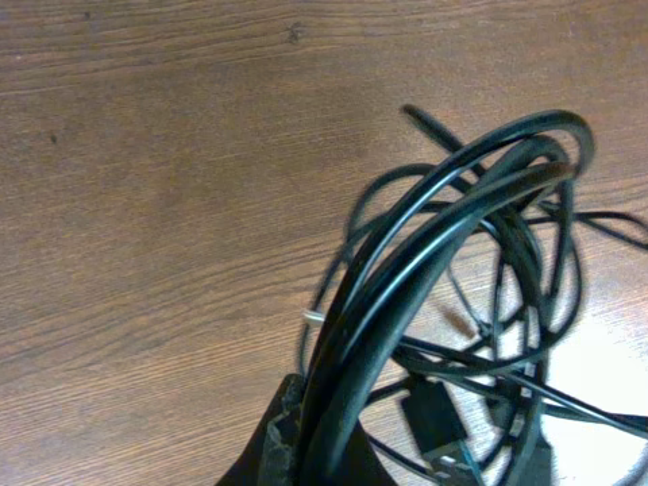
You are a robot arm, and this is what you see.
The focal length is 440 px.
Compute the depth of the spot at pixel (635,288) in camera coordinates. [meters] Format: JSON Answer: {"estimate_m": 0.353}
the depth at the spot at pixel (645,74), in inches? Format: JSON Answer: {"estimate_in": 14.3}
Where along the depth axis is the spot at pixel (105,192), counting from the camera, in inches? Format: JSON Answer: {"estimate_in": 10.6}
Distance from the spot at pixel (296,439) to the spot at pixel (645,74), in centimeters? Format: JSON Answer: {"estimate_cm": 43.8}
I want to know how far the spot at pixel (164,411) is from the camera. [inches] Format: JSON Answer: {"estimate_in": 10.7}
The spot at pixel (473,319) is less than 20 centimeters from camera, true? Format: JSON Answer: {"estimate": false}
